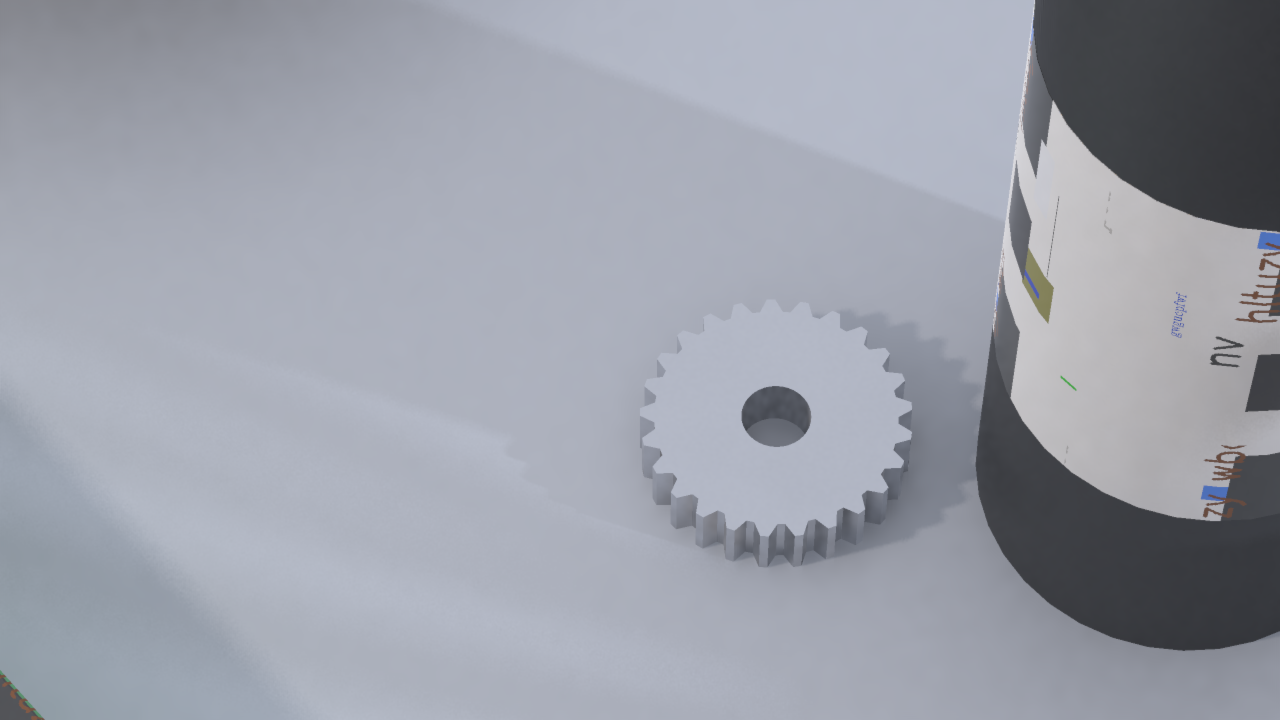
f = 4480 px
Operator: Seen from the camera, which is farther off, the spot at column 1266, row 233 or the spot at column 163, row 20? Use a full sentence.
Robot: Of the spot at column 1266, row 233 and the spot at column 163, row 20, the camera is farther from the spot at column 163, row 20.
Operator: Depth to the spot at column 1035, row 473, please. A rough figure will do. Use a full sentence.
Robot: The estimated depth of the spot at column 1035, row 473 from the camera is 63cm.
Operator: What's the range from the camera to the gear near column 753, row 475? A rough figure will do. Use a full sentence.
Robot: The distance between the lens and the gear near column 753, row 475 is 66cm.
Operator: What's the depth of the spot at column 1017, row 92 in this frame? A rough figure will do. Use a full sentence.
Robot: The camera is separated from the spot at column 1017, row 92 by 70cm.
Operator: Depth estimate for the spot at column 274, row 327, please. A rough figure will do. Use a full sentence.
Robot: The range from the camera to the spot at column 274, row 327 is 68cm.
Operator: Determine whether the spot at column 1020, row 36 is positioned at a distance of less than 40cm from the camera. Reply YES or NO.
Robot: NO
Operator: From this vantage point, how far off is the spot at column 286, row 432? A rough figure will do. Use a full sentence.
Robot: The estimated depth of the spot at column 286, row 432 from the camera is 67cm.
